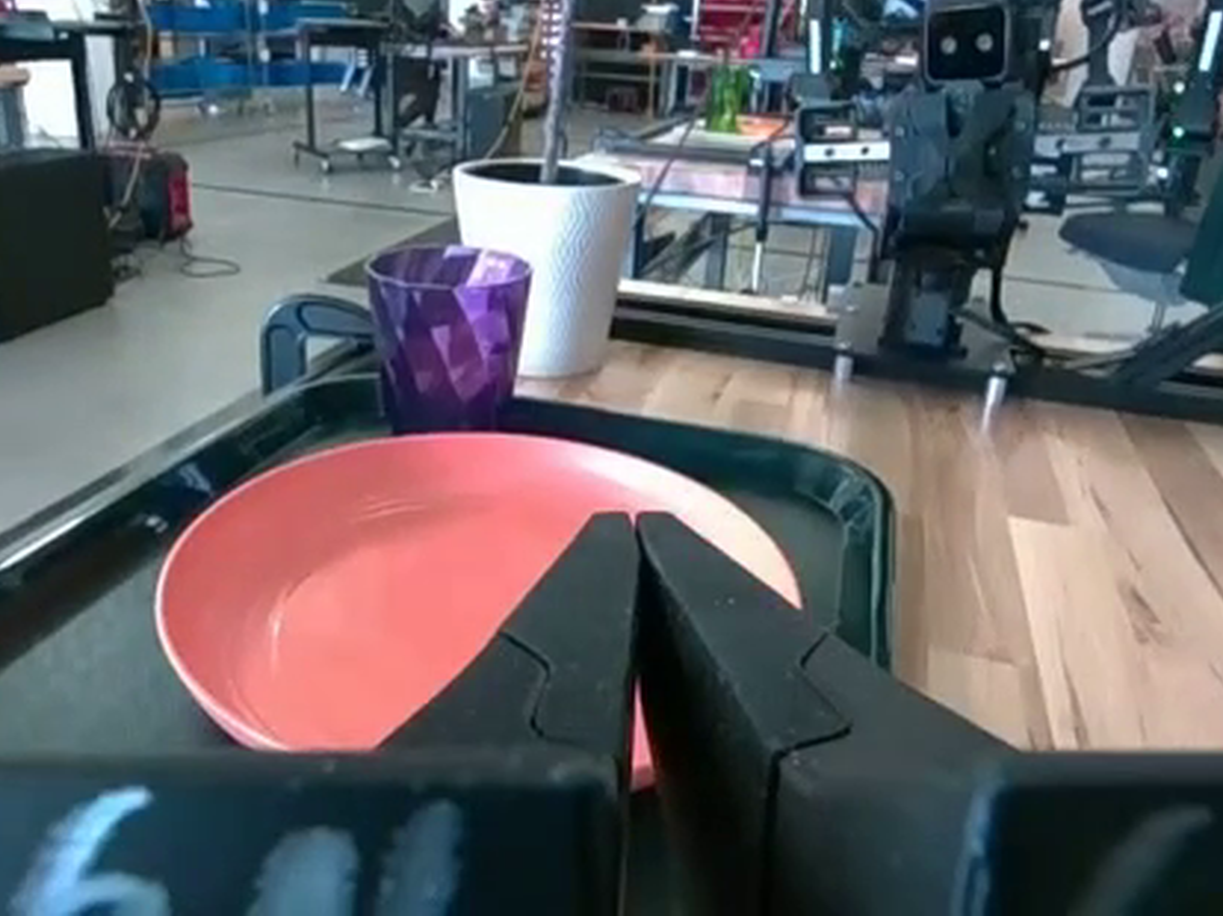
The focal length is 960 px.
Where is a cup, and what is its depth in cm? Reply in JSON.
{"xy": [444, 291], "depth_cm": 49.8}
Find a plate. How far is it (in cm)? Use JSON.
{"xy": [347, 577], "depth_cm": 43.1}
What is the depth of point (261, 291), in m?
4.044
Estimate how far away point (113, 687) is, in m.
0.364
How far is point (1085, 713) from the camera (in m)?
0.372
